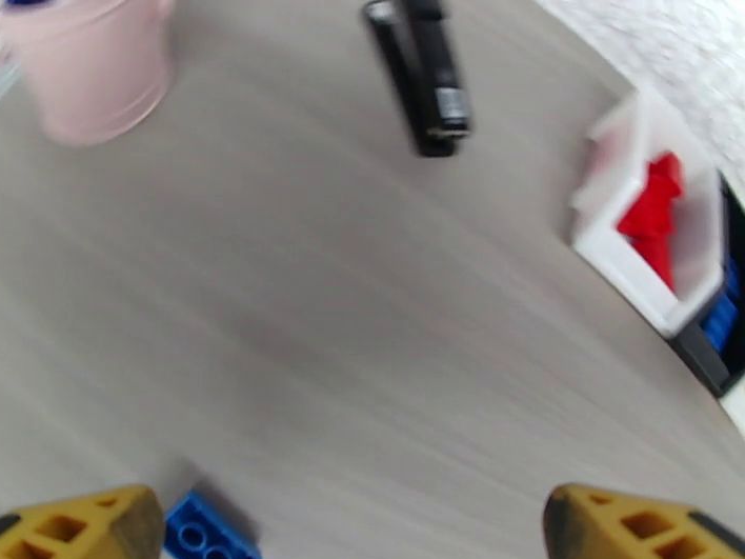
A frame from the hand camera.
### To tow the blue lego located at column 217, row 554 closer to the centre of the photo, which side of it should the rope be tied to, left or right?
right

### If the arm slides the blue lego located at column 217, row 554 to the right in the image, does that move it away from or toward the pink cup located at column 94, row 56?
away from

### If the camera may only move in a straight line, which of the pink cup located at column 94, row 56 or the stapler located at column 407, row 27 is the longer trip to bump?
the stapler

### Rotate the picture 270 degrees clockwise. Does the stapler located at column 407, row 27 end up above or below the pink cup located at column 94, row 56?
above

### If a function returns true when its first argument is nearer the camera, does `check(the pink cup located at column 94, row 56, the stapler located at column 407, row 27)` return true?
yes

